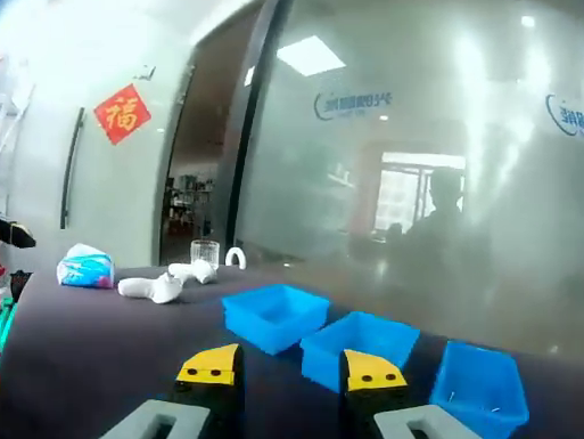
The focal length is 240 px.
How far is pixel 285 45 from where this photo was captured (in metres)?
0.79

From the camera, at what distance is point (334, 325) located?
0.32m

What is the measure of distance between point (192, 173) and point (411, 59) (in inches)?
61.49

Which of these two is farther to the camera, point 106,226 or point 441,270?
point 106,226

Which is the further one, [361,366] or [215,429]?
[361,366]

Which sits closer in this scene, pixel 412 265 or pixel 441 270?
pixel 441 270

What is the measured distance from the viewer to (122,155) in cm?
127.6

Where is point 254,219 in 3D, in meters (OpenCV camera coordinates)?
(-0.129, -0.001, 0.824)

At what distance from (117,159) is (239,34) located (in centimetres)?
112.7

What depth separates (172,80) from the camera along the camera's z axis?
4.589ft

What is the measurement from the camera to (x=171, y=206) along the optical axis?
1563 millimetres

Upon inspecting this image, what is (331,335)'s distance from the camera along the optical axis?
31.1 cm

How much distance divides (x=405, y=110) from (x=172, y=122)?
60.98 inches

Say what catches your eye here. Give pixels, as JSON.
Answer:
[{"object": "dark tabletop", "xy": [90, 355]}]

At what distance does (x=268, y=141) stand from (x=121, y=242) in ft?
4.17

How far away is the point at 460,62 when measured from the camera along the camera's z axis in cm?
39.1

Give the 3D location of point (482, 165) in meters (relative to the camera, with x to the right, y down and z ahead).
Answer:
(0.396, -0.121, 0.382)

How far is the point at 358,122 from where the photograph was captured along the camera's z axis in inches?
23.01
